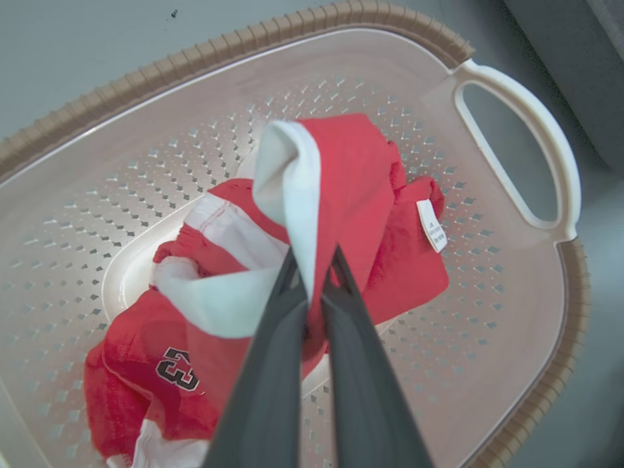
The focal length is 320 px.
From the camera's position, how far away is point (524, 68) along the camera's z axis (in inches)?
14.45

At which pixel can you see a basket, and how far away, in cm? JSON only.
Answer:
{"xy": [104, 97], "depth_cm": 12.9}

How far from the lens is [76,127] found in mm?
131

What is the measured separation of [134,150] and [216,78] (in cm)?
5.6

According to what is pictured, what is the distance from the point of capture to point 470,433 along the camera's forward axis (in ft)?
0.540

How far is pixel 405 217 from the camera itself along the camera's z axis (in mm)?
185

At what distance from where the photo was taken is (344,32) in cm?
16.4

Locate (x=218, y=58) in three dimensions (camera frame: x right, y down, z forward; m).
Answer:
(-0.043, -0.081, 0.144)

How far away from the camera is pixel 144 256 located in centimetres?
26.2

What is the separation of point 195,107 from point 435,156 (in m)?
0.159

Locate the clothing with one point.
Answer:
[356, 188]

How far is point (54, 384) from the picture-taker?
16.8cm

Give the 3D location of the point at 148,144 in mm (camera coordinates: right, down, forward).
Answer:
(-85, -47, 167)

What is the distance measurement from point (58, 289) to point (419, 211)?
8.43 inches

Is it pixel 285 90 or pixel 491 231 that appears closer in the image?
pixel 285 90

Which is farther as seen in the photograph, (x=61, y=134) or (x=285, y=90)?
(x=285, y=90)

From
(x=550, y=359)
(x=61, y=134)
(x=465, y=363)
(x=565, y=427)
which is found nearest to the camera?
(x=61, y=134)

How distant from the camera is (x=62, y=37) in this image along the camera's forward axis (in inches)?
11.44

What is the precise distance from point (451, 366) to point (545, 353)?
0.059 meters
